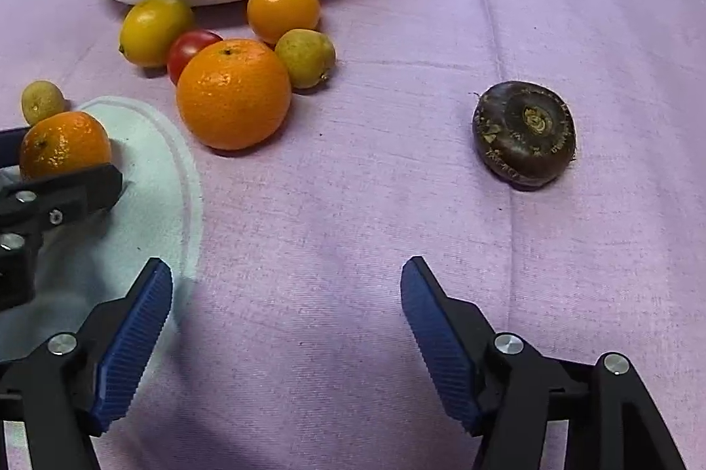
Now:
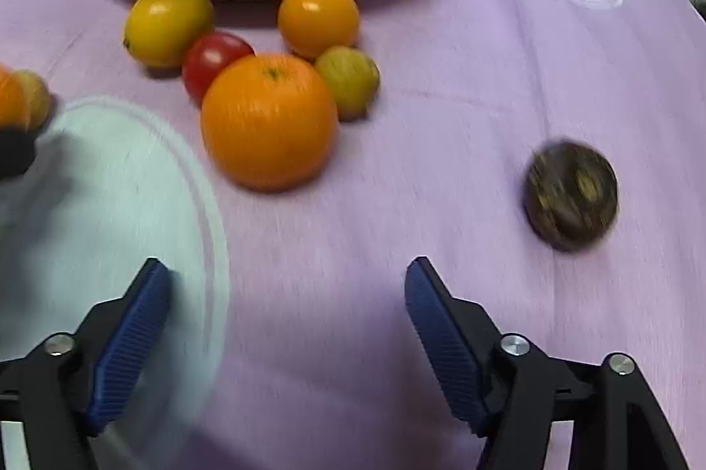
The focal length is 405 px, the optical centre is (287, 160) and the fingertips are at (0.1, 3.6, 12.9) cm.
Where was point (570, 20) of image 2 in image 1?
out of view
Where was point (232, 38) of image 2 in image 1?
[207, 33]
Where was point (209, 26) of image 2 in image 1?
[189, 27]
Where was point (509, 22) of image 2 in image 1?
out of view
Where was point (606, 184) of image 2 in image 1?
[557, 117]
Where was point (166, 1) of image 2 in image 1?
[150, 10]
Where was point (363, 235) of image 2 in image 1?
[319, 182]
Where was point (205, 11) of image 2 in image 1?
[185, 15]
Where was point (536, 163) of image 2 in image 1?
[480, 105]
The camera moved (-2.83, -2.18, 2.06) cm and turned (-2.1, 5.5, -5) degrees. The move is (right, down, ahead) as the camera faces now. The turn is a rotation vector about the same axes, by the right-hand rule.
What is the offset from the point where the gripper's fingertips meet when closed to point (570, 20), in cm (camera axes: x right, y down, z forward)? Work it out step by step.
In image 1: out of view, so can't triangulate
Depth by eye ≈ 20.1 cm
Right of the camera ≈ 18.2 cm
Down from the camera ≈ -9.0 cm
From the fingertips = (right, down, depth) - fingertips = (18.2, -9.0, 20.1) - (0.1, 3.6, 12.9) = (18.1, -12.6, 7.2) cm
If I closed now, would that point be between the fingertips? no
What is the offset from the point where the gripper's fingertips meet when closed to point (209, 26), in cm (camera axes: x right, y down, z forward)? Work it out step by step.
In image 1: (189, 27)
Lens distortion: small
Without the rotation = (189, 27) rotated by (2.1, -5.5, 5) degrees = (158, -4)
Parallax in x = 158 - 209 = -51 px
Pixels from centre = 158 - 287 = -129 px
Depth = (focal length * move right - pixels from centre * move ahead) / parallax = (405 * (-2.83) - (-129) * 2.06) / (-51) = (-1146.15 - (-265.74)) / (-51) = -880.41 / (-51) = 17.3 cm
Right of the camera ≈ -3.5 cm
Down from the camera ≈ -6.0 cm
From the fingertips = (right, down, depth) - fingertips = (-3.5, -6.0, 17.3) - (0.1, 3.6, 12.9) = (-3.6, -9.6, 4.4) cm
If I closed now, would that point be between the fingertips? no
